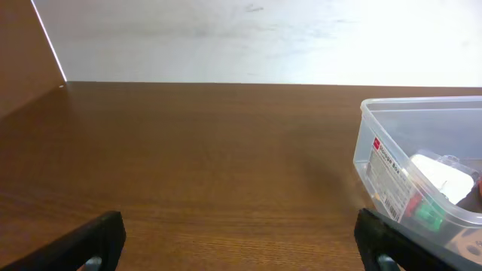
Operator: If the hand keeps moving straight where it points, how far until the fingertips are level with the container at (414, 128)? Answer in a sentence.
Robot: Along the tool axis, the container at (414, 128) sits beyond the tool tip by 23.5 cm.
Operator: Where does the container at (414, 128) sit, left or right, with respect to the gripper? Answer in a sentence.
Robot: The side of the gripper that the container at (414, 128) is on is the right.
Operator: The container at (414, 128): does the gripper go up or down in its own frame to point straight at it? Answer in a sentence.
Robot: To aim directly at the container at (414, 128), the end effector must shift, in its own frame, down.
